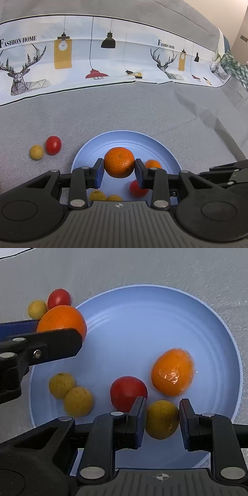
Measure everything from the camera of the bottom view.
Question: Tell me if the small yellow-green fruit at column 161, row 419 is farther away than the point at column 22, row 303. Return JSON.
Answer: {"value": false}

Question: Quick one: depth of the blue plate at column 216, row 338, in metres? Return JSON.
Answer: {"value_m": 0.204}

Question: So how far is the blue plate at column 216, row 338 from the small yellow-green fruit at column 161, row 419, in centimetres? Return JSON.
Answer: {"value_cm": 11.0}

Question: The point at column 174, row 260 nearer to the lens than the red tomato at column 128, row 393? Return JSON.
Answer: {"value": false}

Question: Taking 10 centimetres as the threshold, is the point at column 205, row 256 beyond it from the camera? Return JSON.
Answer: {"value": true}

